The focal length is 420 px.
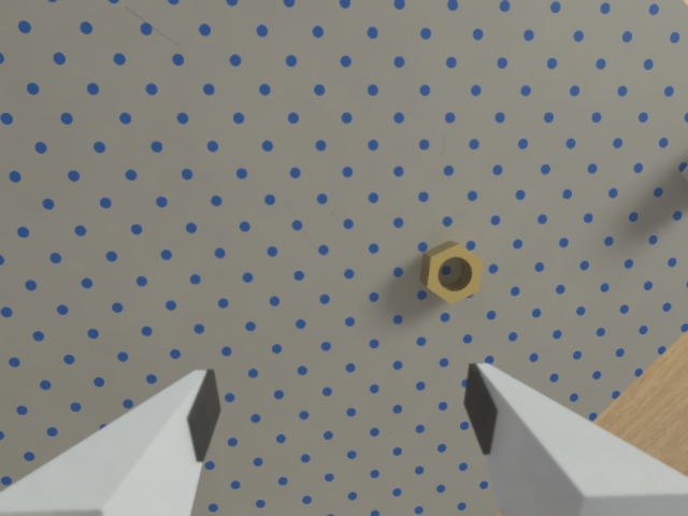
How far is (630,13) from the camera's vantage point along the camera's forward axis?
24.9cm

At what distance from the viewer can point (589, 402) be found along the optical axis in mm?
291

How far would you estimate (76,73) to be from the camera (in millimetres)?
227

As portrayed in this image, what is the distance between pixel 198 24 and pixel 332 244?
0.469 feet

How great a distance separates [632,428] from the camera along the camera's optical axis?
1.336 m

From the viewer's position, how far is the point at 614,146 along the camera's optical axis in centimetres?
26.2

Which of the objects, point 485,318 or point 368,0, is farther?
point 485,318

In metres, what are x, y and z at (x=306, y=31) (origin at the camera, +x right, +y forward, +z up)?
(-0.021, 0.234, 0.127)

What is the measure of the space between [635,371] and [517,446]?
0.830ft

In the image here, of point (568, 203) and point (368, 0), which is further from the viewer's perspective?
point (568, 203)

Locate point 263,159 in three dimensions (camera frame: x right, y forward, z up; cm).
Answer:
(-4.7, 24.3, 5.7)

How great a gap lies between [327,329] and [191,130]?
143 millimetres

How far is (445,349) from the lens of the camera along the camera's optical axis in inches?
10.78

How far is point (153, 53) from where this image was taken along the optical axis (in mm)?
229

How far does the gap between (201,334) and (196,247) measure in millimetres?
54

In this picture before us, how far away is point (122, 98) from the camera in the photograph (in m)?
0.231
